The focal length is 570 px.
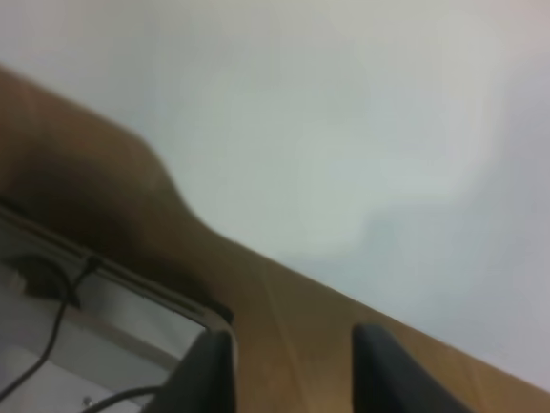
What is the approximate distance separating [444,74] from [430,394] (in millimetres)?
228

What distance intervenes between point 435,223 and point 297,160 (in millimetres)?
74

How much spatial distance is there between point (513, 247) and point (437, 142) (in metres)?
0.063

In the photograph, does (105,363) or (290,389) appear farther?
(290,389)

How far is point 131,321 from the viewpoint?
2.176ft

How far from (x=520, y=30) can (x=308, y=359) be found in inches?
31.99

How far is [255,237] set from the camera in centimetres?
28.6

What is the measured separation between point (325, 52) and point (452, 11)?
0.064 meters

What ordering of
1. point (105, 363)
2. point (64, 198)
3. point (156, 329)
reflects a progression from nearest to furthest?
point (105, 363) → point (156, 329) → point (64, 198)

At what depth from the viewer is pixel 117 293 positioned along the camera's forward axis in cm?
69.3

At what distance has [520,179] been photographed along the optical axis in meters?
0.285

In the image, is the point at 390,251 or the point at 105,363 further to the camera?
the point at 105,363

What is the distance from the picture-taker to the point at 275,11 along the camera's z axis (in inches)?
11.39

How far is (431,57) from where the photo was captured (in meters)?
0.287

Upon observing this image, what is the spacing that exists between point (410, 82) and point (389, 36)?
2.5 cm

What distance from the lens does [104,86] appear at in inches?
11.44

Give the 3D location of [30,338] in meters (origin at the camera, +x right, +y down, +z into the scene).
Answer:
(-0.199, 0.107, 0.466)

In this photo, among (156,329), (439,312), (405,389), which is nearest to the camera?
(405,389)

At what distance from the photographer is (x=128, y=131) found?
11.33 inches

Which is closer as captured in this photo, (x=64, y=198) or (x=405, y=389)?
(x=405, y=389)

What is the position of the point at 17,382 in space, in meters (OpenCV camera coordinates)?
(-0.204, 0.139, 0.455)

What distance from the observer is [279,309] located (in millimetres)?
1009

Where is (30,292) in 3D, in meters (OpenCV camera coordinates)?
(-0.219, 0.077, 0.514)
